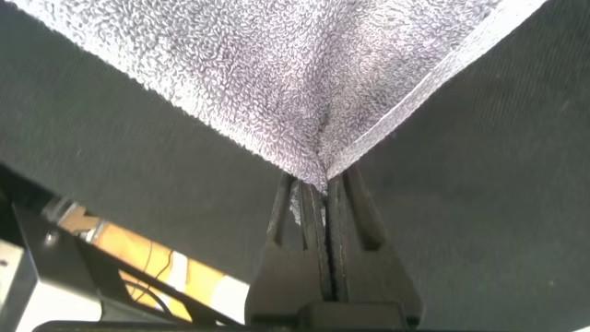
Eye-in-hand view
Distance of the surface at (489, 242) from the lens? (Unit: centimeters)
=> 21.3
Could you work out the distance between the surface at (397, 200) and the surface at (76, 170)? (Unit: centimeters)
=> 20.9
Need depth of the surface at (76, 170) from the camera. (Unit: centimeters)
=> 19.1
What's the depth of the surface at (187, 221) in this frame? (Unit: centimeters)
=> 21.4
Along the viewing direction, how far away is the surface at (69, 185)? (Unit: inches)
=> 7.9
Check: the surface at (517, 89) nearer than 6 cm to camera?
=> No
